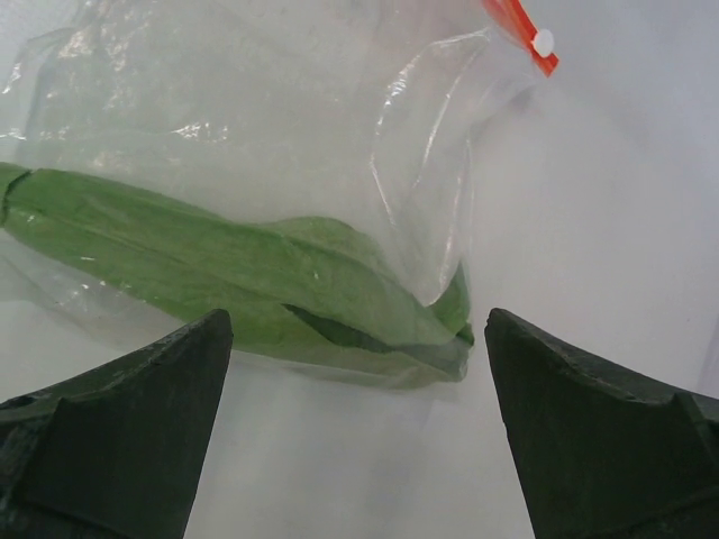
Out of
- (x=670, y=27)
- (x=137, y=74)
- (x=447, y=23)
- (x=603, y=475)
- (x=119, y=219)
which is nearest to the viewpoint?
(x=603, y=475)

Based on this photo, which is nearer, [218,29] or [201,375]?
[201,375]

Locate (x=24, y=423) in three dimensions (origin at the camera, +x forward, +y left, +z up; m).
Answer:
(0.060, 0.047, -0.021)

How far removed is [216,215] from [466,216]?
0.566 feet

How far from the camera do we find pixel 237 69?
224 mm

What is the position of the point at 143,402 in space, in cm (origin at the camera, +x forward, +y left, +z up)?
(8.9, 4.5, -2.7)

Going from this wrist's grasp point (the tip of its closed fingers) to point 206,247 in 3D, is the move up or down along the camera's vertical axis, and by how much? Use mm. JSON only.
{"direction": "up", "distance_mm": 26}

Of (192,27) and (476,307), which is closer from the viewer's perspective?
(192,27)

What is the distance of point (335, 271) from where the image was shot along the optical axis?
19.7 centimetres

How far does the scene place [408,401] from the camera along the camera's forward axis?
30.3 centimetres

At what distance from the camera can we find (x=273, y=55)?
9.15 inches

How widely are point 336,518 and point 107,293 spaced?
0.198 meters

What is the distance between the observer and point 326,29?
246mm

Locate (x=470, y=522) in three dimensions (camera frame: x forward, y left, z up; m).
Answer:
(0.348, -0.086, -0.203)

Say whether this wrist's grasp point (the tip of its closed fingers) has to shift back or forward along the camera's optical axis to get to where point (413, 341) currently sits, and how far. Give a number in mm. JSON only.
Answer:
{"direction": "forward", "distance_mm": 71}

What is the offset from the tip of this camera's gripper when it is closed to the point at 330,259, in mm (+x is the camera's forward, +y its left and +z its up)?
(47, 13, 21)

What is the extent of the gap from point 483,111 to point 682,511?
28.9cm

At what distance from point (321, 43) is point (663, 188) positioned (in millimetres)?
385

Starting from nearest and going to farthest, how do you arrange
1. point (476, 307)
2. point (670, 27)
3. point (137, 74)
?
point (137, 74), point (476, 307), point (670, 27)

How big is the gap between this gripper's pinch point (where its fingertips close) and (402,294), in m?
0.080

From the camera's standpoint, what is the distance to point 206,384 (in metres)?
0.124

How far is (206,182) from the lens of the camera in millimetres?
221

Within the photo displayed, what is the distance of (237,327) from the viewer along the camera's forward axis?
18.3cm

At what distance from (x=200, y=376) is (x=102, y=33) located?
0.554 ft

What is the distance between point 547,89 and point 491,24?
72 millimetres

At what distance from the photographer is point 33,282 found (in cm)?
18.9

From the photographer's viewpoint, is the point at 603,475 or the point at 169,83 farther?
the point at 169,83
